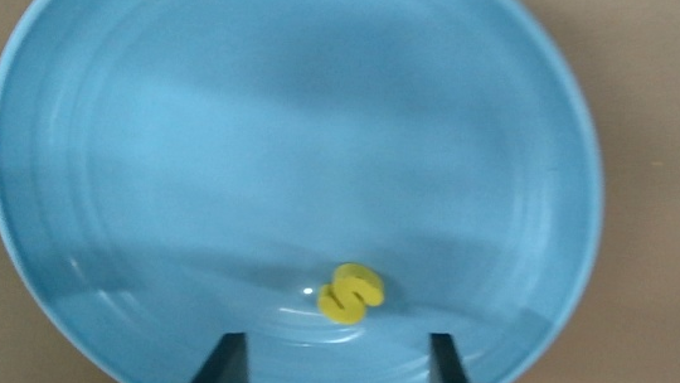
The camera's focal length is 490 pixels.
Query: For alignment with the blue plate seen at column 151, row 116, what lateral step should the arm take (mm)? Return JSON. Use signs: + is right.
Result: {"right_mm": -63}
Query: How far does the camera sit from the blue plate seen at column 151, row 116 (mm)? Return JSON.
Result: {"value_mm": 164}
